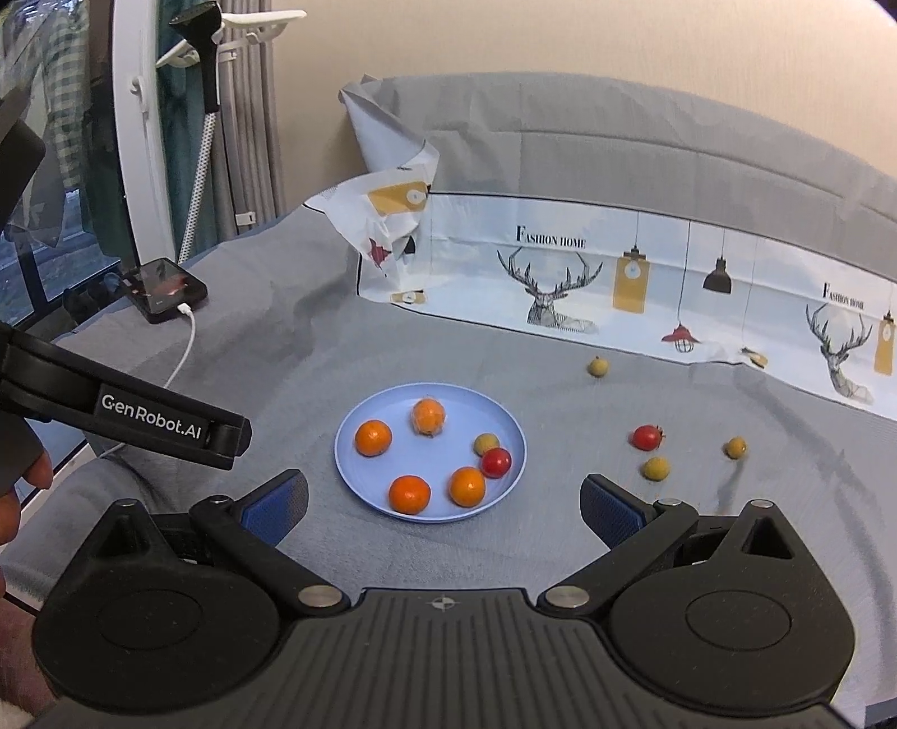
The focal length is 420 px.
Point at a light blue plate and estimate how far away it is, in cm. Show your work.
Position in the image: (412, 454)
Endpoints: (334, 452), (526, 452)
Size in pixels = 526 - 334 = 192 px
Physical size ≈ 19.4 cm
Depth = focal length * physical size / size in pixels = 420 * 19.4 / 192 = 42.4 cm
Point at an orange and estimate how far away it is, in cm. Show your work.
Position in the image: (409, 492)
Endpoints: (389, 489), (429, 500)
Size in pixels = sqrt((429 - 389)^2 + (500 - 489)^2) = 41 px
Physical size ≈ 3.8 cm
Depth = focal length * physical size / size in pixels = 420 * 3.8 / 41 = 38.9 cm
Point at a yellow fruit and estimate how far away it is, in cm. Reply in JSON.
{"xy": [655, 469], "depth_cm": 39.9}
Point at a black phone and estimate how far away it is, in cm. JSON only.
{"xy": [160, 284], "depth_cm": 39.6}
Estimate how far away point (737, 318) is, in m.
0.620
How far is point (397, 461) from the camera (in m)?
0.424
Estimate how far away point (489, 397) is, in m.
0.523
